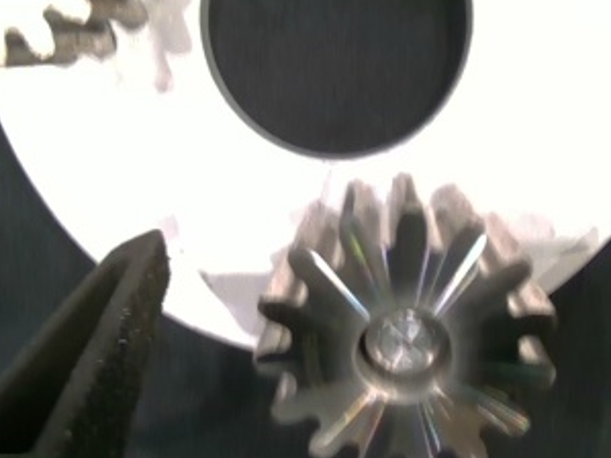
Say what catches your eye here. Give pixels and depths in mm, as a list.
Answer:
- larger gear (407, 354): 111 mm

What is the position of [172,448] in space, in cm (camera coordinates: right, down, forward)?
(-3.3, 5.5, 16.4)

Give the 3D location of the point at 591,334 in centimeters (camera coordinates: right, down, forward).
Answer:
(6.5, 2.4, 14.6)

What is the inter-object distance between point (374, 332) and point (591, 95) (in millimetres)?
62

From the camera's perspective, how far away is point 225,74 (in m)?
0.137

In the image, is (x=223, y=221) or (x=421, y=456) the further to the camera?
(x=223, y=221)

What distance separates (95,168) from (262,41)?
42mm

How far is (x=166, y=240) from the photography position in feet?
0.458

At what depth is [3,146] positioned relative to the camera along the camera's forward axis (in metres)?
0.147

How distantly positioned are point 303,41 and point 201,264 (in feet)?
0.163

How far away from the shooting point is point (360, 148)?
137mm

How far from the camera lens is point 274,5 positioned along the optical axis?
133mm

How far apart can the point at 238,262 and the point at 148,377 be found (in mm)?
41

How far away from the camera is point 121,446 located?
0.330 feet

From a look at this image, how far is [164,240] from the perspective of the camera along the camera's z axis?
0.459ft

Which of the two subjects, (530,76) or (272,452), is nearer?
(530,76)

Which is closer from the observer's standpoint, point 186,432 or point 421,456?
point 421,456

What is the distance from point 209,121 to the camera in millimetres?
133
